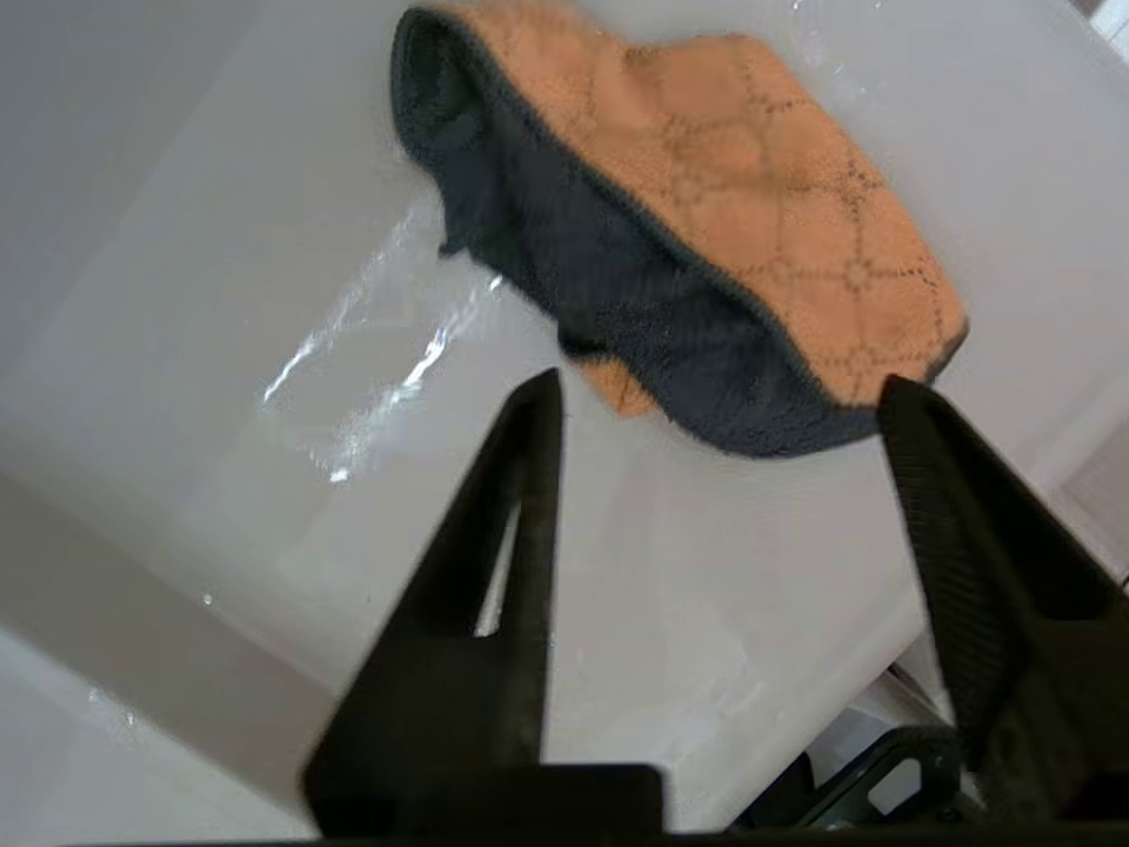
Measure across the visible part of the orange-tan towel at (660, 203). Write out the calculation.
Actual size ≈ 11.3 cm
Edges: (556, 318), (786, 68)
Size in pixels = √((786 - 556)² + (318 - 68)²) = 340 px
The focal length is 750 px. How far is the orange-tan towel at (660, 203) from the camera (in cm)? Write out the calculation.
Distance from the camera = focal length · actual size / size in pixels = 750 · 11.3 / 340 = 24.9 cm
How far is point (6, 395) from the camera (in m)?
0.282
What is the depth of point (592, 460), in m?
0.292
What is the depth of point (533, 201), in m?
0.242
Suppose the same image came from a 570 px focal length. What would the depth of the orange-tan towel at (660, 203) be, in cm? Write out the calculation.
Distance from the camera = focal length · actual size / size in pixels = 570 · 11.3 / 340 = 18.9 cm
